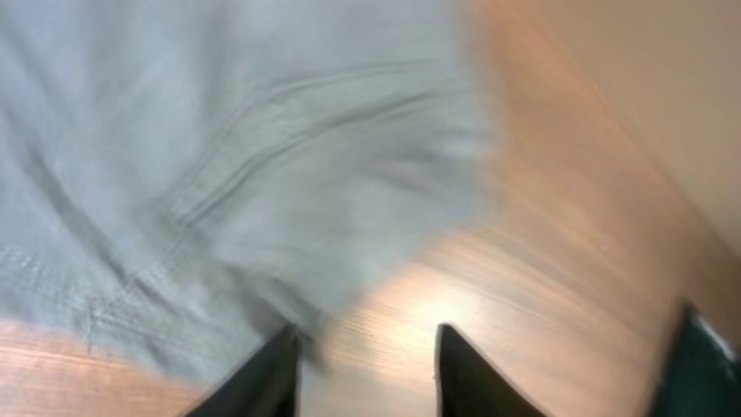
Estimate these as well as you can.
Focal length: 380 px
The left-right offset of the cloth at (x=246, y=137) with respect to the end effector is 53mm to the left.
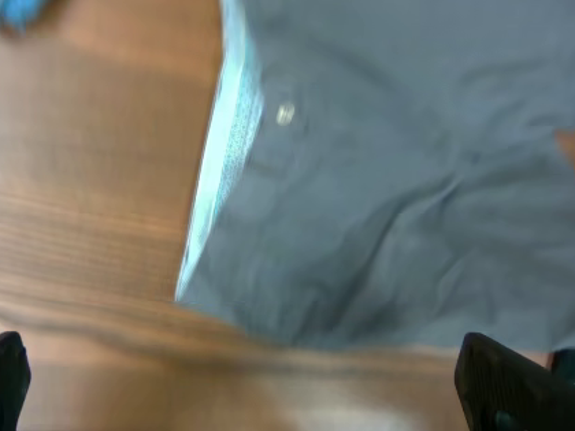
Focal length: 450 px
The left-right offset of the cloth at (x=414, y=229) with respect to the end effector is 183mm to the right.
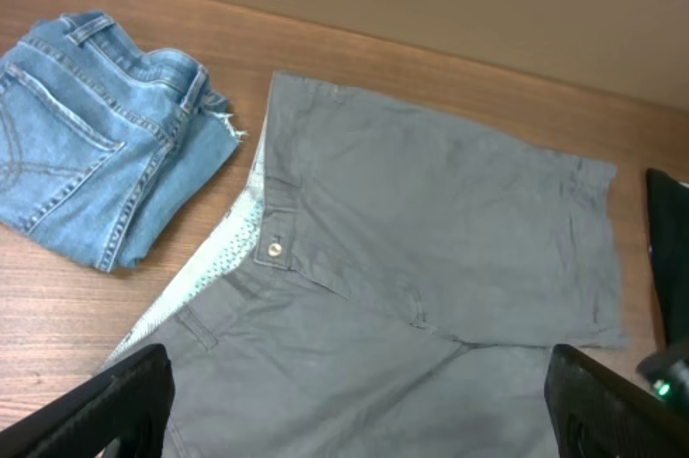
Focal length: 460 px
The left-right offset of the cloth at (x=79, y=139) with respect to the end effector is 273mm to the left.
